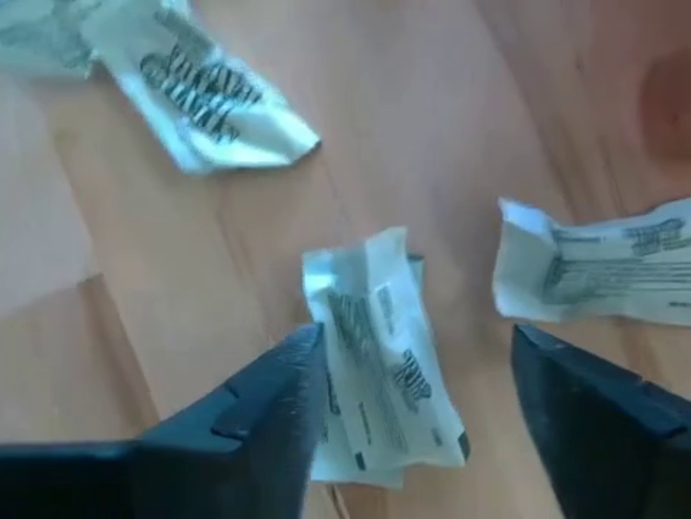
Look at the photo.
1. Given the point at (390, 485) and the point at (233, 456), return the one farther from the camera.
The point at (390, 485).
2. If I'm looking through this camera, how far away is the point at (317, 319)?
11.4 centimetres.
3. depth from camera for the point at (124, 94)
13.1 centimetres.
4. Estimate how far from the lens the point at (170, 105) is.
12.2 centimetres.
